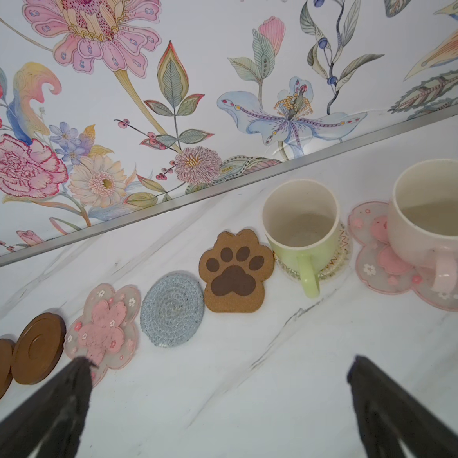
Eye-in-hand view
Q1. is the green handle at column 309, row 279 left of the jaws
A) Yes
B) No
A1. B) No

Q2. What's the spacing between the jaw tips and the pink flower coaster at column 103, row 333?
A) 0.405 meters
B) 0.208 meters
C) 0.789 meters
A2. A) 0.405 meters

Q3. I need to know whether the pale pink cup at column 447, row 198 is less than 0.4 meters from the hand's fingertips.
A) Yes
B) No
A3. A) Yes

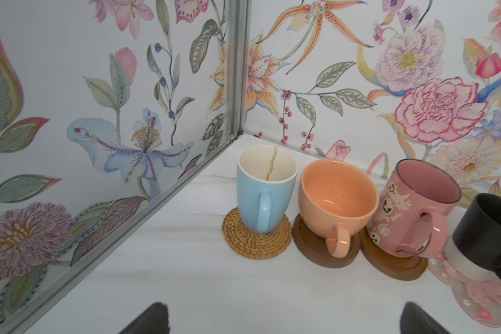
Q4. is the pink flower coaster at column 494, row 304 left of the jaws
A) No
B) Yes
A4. A) No

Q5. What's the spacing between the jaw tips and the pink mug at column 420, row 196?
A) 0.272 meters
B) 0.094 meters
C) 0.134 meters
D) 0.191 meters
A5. A) 0.272 meters

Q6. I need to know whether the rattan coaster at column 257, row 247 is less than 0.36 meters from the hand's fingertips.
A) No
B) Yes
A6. B) Yes

